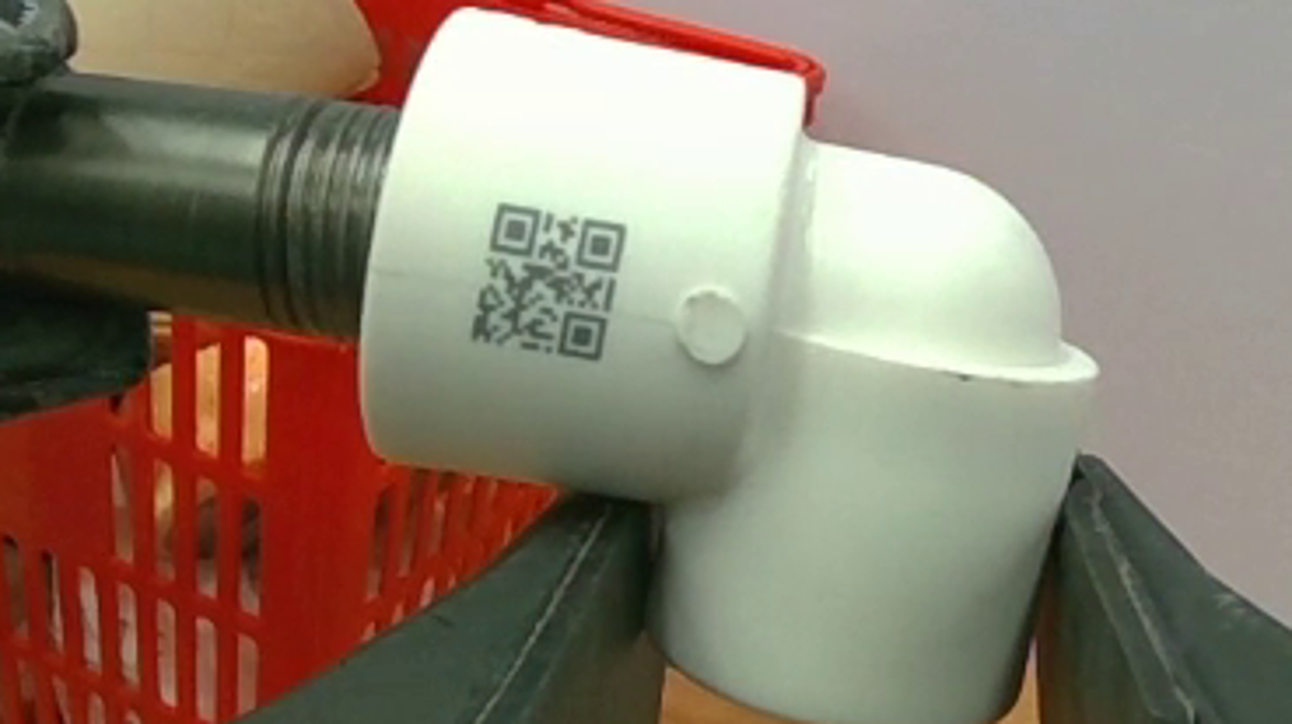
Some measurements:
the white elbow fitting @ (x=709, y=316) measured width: 0.054 meters
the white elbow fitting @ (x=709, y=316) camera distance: 0.105 meters
